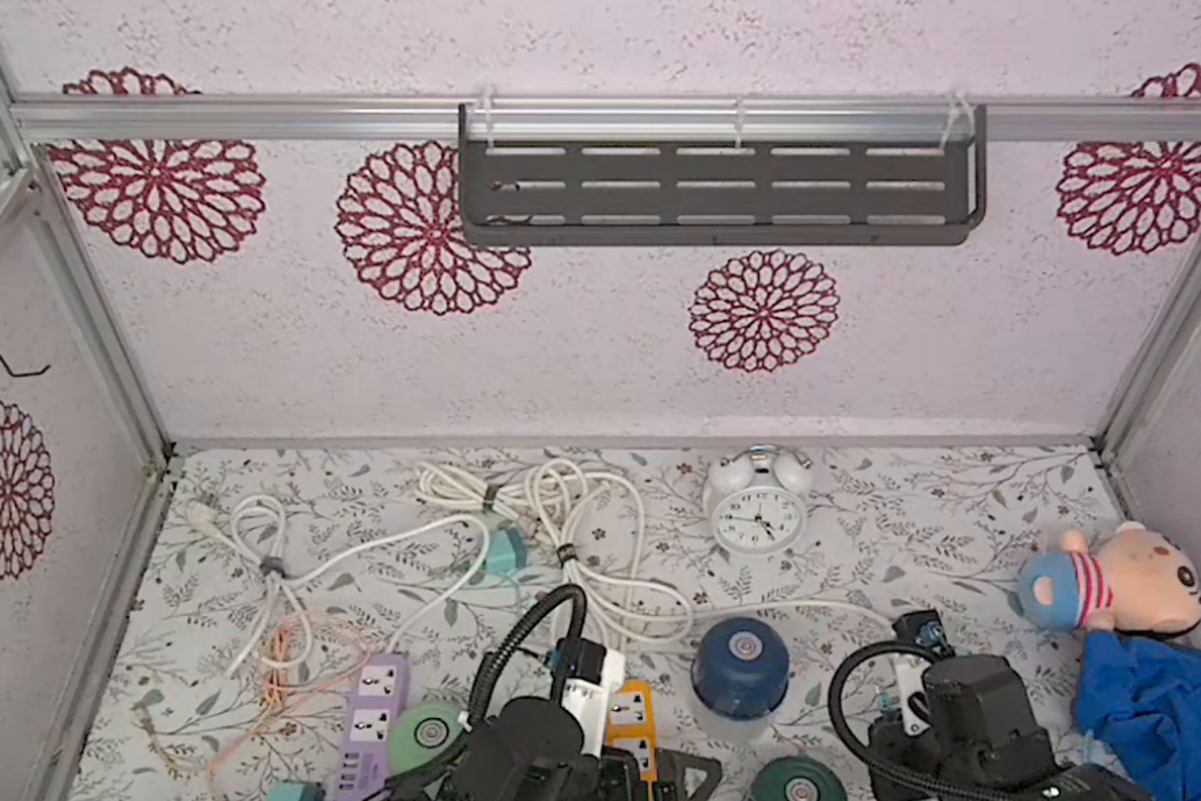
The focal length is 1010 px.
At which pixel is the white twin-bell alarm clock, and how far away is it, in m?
(757, 512), 1.084 m
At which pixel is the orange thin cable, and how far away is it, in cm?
(302, 654), 104.6 cm
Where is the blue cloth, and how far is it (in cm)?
(1182, 717), 94.2 cm
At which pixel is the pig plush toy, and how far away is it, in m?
(1136, 577), 1.011 m
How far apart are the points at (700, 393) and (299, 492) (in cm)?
49.6
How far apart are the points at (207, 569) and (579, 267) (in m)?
0.530
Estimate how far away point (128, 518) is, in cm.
123.7
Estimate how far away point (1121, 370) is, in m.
1.209
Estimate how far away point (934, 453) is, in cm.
124.0
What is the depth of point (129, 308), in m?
1.123
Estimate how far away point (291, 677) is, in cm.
102.9
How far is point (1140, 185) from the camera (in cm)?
102.8
